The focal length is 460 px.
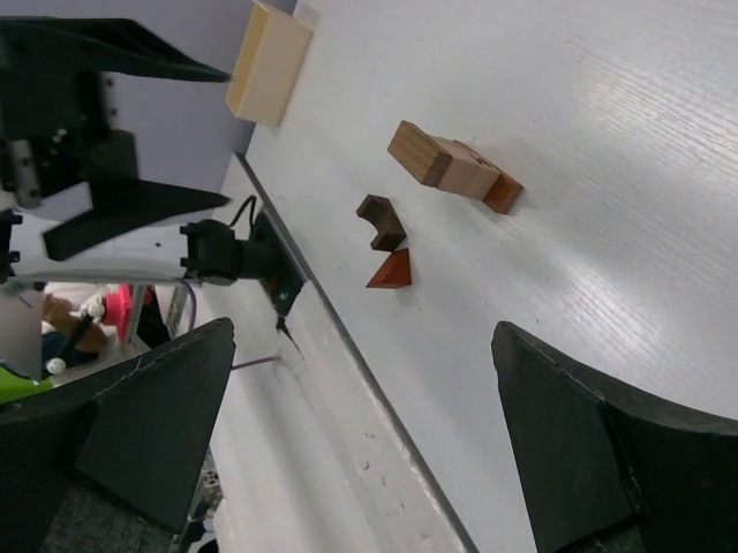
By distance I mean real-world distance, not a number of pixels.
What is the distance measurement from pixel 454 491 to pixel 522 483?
0.348 meters

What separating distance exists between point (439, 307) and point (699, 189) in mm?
239

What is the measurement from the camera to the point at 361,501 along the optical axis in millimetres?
541

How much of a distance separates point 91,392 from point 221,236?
59.3 centimetres

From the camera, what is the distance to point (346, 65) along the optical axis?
2.020 feet

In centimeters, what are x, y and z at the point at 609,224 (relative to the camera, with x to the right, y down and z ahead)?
(16.9, -3.7, 33.0)

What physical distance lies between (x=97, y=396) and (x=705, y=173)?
1.114 ft

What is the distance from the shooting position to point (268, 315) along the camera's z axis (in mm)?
771

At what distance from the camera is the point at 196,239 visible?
629 mm

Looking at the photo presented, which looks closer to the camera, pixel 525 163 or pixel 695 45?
pixel 695 45

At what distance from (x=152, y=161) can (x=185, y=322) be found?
0.413m

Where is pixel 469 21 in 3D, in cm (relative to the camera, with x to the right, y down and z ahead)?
(9.1, -25.1, 44.6)

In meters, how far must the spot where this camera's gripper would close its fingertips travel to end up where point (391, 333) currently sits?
0.367

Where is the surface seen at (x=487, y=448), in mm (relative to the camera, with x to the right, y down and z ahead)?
(97, 156, 402)

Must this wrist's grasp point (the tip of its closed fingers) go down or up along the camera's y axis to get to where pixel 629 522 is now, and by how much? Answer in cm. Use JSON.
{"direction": "down", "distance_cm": 2.0}

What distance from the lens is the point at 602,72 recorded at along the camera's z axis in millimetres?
340

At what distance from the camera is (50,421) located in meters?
0.069

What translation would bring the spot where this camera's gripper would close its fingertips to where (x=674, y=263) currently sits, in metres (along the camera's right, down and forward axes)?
(0.200, -0.026, 0.147)

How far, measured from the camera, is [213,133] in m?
0.865

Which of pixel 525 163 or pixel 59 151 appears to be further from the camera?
pixel 525 163

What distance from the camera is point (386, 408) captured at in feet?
1.670

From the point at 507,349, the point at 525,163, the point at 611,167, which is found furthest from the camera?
the point at 525,163

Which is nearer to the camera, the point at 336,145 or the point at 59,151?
the point at 59,151

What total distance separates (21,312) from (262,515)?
0.733 m

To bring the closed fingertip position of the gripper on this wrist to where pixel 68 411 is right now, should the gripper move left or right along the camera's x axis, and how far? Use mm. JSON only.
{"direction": "left", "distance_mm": 45}

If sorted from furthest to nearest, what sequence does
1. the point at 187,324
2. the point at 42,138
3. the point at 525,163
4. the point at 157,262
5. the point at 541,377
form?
the point at 187,324, the point at 157,262, the point at 525,163, the point at 42,138, the point at 541,377

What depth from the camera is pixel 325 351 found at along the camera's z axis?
0.608 metres
